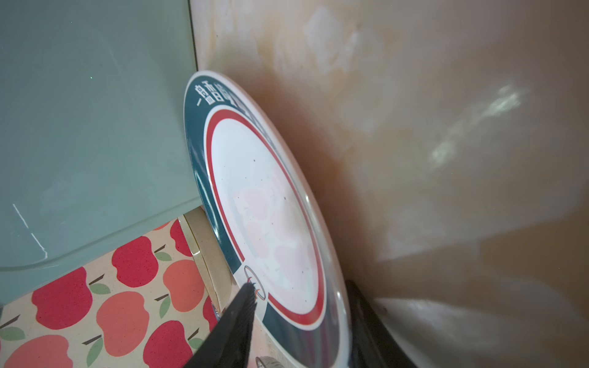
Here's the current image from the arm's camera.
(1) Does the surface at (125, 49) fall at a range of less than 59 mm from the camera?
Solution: No
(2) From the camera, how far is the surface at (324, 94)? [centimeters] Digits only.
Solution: 7.2
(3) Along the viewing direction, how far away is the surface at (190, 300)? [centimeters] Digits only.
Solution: 82.4
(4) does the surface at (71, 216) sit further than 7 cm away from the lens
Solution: Yes
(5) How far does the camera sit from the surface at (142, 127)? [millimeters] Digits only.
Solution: 149
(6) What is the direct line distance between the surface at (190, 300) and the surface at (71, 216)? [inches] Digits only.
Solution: 33.5
